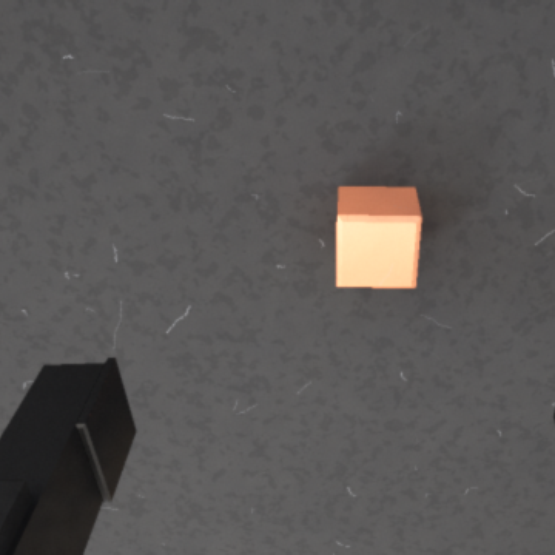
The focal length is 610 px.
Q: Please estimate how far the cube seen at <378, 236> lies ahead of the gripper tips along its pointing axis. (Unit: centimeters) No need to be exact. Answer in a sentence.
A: To be level with the cube seen at <378, 236>, the gripper must still advance 5 cm.
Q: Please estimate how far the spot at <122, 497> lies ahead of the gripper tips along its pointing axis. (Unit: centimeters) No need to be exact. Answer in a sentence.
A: To be level with the spot at <122, 497>, the gripper must still advance 7 cm.
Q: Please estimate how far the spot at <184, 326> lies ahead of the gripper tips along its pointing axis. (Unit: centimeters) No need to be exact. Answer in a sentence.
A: To be level with the spot at <184, 326>, the gripper must still advance 7 cm.
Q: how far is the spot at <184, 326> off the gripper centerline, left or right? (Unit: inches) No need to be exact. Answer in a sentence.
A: Compared with the fingertips, the spot at <184, 326> sits off to the side by 2 in to the left.
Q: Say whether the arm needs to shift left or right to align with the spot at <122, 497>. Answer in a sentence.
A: Measured against the claw, the spot at <122, 497> lies left.
